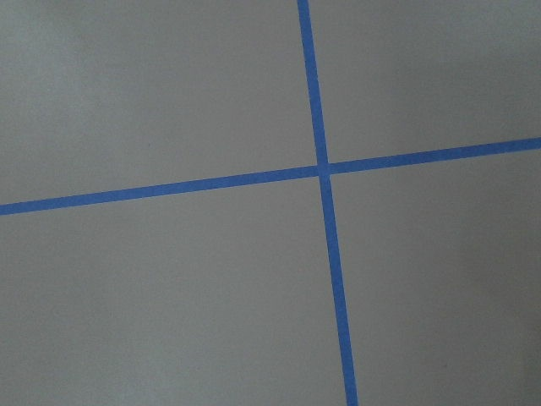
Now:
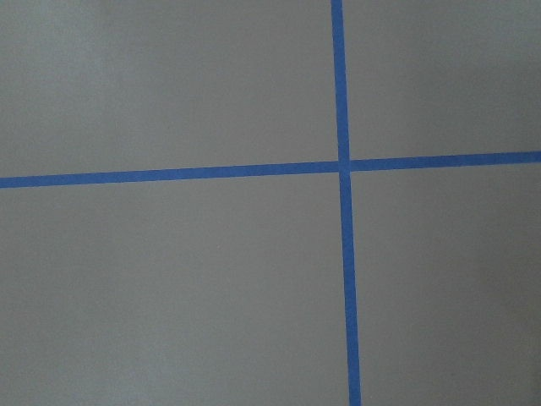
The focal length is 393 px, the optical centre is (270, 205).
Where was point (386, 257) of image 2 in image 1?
[371, 256]
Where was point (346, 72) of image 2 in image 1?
[318, 78]
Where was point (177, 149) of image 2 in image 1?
[159, 165]
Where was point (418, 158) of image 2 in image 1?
[394, 157]
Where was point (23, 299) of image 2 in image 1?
[18, 325]
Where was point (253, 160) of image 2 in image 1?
[234, 170]
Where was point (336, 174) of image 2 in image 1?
[316, 178]
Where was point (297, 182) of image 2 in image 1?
[279, 188]
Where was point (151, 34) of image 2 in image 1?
[126, 55]
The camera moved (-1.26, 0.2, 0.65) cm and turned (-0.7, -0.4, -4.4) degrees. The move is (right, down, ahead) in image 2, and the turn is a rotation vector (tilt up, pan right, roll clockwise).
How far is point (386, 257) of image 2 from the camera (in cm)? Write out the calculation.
Match in image 1: (371, 256)
Lens distortion: small
Corrected for the turn = (371, 256) rotated by (0.7, 0.4, 4.4) degrees = (370, 259)
Shift in x = 370 − 386 = -16 px
Pixels from centre = 370 − 270 = 100 px
Depth = (focal length × move right − pixels from centre × move ahead) / shift = (393 × (-1.26) − 100 × 0.65) / (-16) = (-495.18 − 65) / (-16) = -560.18 / (-16) = 35.0 cm
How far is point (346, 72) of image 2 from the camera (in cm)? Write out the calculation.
Match in image 1: (318, 78)
Lens distortion: small
Corrected for the turn = (318, 78) rotated by (0.7, 0.4, 4.4) degrees = (331, 77)
Shift in x = 331 − 346 = -15 px
Pixels from centre = 331 − 270 = 61 px
Depth = (focal length × move right − pixels from centre × move ahead) / shift = (393 × (-1.26) − 61 × 0.65) / (-15) = (-495.18 − 39.65) / (-15) = -534.83 / (-15) = 35.7 cm
